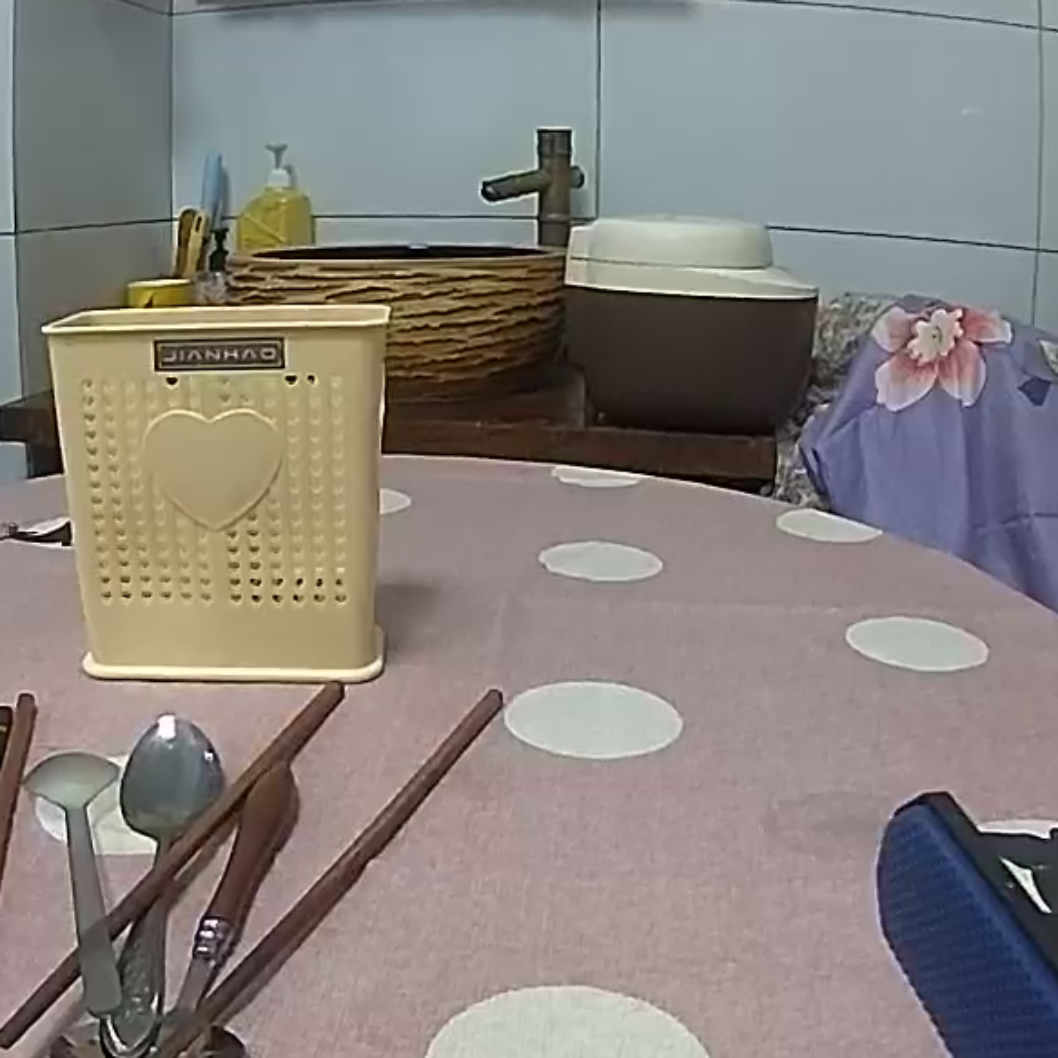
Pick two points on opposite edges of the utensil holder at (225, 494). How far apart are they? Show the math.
Actual size ≈ 13.0 cm
Opposite edges: (68, 492), (376, 492)
Size in pixels = 376 - 68 = 308 px
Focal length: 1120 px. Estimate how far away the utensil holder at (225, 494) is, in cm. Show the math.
Depth = focal length · actual size / size in pixels = 1120 · 13.0 / 308 = 47.3 cm
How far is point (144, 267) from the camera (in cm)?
144.3
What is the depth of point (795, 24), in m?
1.282
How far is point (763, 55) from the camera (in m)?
1.302
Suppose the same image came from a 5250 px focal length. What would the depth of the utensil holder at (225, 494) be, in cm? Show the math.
Depth = focal length · actual size / size in pixels = 5250 · 13.0 / 308 = 221.6 cm
